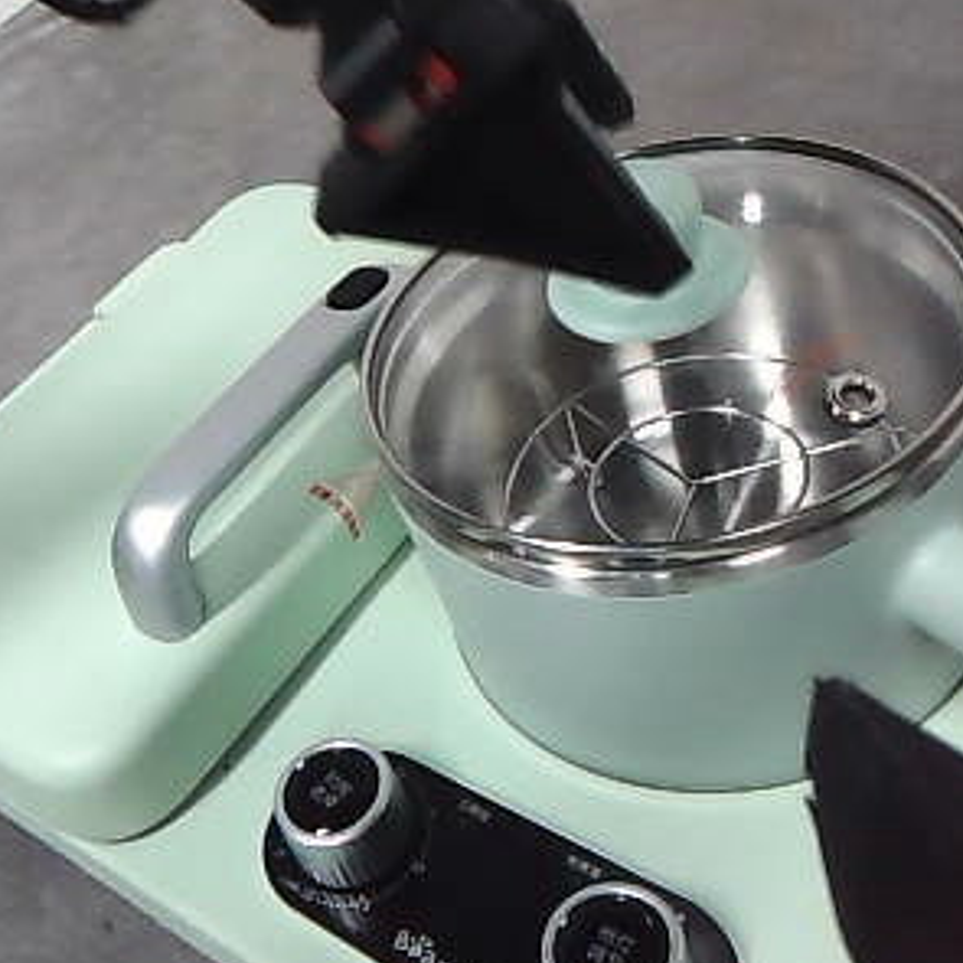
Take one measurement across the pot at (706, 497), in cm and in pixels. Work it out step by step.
True size ≈ 16.8 cm
Edge pixels: (712, 787), (761, 143)
Size in the image = √((761 - 712)² + (787 - 143)²) = 646 px
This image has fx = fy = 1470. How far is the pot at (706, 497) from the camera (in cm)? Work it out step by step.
Depth = focal length × true size / size in the image = 1470 × 16.8 / 646 = 38.2 cm
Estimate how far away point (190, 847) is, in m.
0.408
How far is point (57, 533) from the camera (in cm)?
47.3
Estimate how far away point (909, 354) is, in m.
0.347
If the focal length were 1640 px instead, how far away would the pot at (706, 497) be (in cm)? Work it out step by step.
Depth = focal length × true size / size in the image = 1640 × 16.8 / 646 = 42.7 cm
